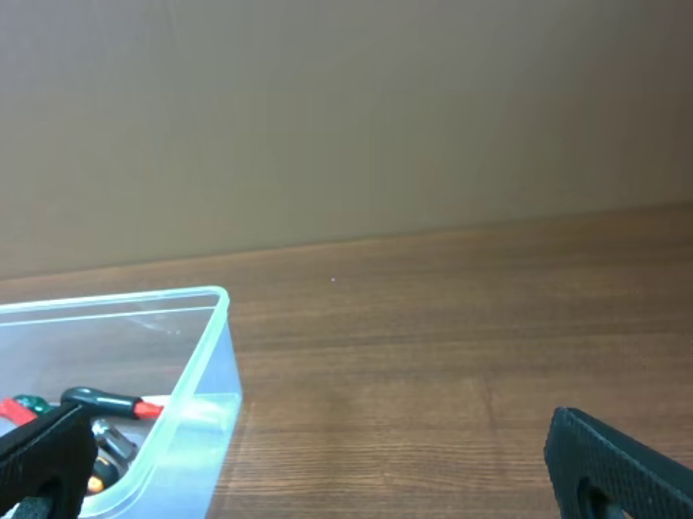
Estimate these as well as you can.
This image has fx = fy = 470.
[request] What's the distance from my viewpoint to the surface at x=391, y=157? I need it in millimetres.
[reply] That's 575 millimeters.
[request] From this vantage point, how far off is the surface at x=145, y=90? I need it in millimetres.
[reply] Its depth is about 550 millimeters.
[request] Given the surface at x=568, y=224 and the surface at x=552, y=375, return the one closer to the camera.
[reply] The surface at x=552, y=375, I think.
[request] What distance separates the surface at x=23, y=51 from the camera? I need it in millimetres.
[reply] Somewhere near 534 millimeters.
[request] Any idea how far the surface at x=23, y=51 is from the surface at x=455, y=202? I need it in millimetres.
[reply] approx 554 millimeters
